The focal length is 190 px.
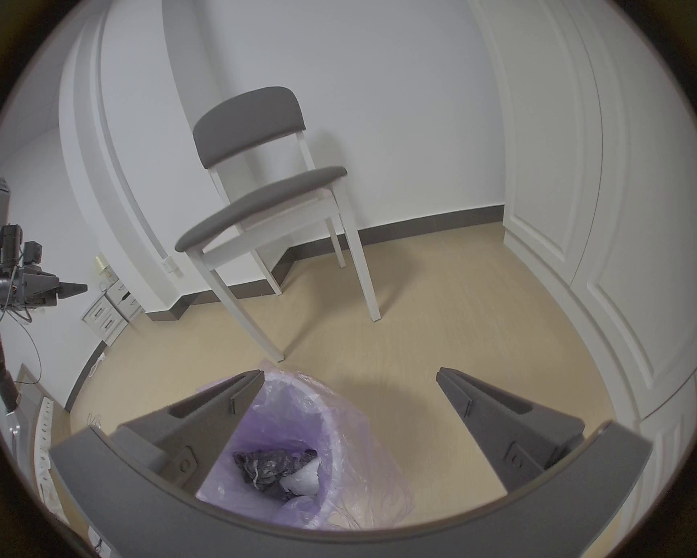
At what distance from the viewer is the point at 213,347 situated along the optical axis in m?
0.681

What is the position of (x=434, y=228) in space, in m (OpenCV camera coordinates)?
(0.435, -0.255, 0.880)

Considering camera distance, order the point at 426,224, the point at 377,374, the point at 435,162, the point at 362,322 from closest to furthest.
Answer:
the point at 377,374 < the point at 362,322 < the point at 435,162 < the point at 426,224

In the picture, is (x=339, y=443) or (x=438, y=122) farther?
(x=438, y=122)

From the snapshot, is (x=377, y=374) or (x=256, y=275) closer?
(x=377, y=374)

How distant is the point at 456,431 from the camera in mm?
280

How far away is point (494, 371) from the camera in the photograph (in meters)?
0.342

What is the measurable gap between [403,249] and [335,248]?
1.043ft

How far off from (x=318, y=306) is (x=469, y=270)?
0.586 metres

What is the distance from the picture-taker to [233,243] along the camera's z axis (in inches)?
13.47

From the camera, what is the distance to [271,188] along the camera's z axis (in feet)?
1.074

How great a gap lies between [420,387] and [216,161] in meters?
0.913

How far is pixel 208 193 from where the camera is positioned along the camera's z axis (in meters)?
0.595

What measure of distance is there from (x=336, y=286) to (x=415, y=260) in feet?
1.146

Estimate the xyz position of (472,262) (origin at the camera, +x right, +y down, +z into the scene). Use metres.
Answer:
(0.484, -0.064, 0.646)

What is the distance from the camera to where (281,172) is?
0.789 metres

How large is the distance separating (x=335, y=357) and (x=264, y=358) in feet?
0.813

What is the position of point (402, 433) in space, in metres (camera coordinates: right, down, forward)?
(0.113, 0.319, 0.313)

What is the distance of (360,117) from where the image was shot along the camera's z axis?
0.625 m

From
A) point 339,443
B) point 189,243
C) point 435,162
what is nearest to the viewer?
point 339,443

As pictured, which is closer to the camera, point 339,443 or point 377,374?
point 339,443

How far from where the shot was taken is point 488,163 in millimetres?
651

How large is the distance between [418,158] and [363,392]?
2.908 ft
